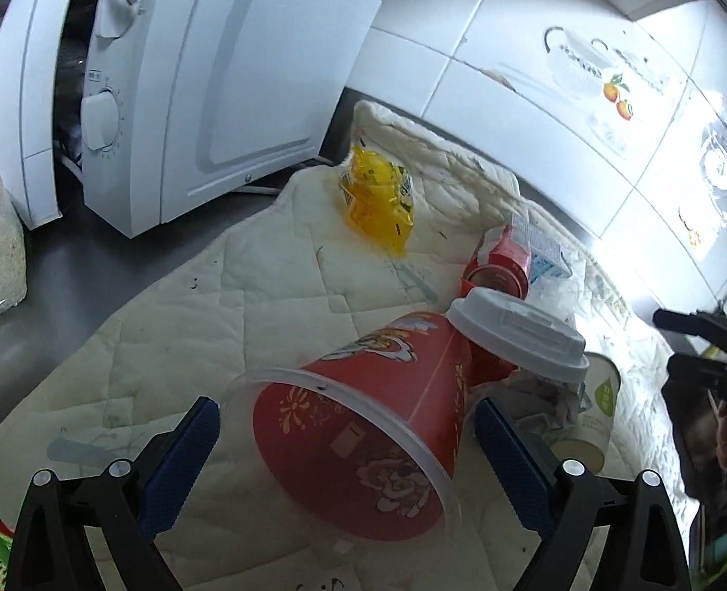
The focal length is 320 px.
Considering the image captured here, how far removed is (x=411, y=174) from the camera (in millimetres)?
411

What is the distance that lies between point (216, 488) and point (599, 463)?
0.740 ft

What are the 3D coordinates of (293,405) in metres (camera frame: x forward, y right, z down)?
(0.130, -0.030, 0.047)

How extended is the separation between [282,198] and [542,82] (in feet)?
1.272

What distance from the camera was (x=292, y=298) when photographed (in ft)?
0.696

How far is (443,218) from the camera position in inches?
16.63

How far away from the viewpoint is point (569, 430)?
0.164m

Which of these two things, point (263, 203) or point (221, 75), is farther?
point (263, 203)

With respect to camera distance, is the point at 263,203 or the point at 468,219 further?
the point at 468,219

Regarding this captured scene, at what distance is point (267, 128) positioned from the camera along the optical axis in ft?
0.850

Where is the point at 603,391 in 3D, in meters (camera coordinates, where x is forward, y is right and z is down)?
(0.179, 0.178, 0.067)

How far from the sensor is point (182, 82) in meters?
0.139

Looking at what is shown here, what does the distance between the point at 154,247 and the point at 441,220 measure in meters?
0.347

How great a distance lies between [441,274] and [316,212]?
13.7 cm

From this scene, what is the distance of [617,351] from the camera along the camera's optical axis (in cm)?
42.2

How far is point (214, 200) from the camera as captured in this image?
0.265 metres

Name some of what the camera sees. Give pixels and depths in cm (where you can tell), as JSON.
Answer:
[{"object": "tipped red cup", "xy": [371, 416]}, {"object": "white-lidded cup", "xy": [517, 337], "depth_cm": 13.7}]

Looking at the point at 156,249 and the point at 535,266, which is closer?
the point at 156,249
